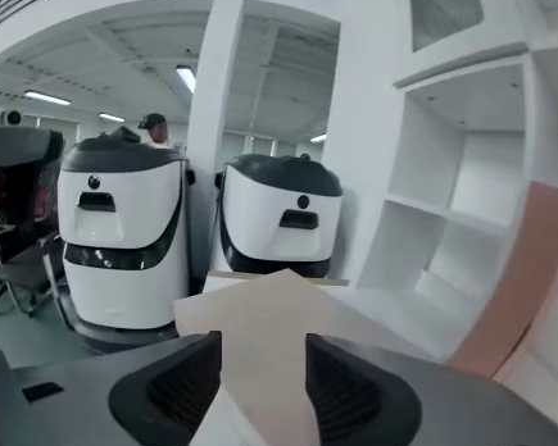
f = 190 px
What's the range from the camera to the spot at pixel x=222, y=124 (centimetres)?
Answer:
Around 136.9 cm.
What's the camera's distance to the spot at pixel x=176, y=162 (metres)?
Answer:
0.806 m from the camera.
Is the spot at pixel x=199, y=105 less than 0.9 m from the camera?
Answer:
Nope
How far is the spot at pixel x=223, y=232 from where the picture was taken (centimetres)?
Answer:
About 82.7 cm from the camera.
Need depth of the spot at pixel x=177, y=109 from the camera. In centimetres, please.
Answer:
I'd say 399.0 cm.
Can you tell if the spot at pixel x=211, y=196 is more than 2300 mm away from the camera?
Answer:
Nope
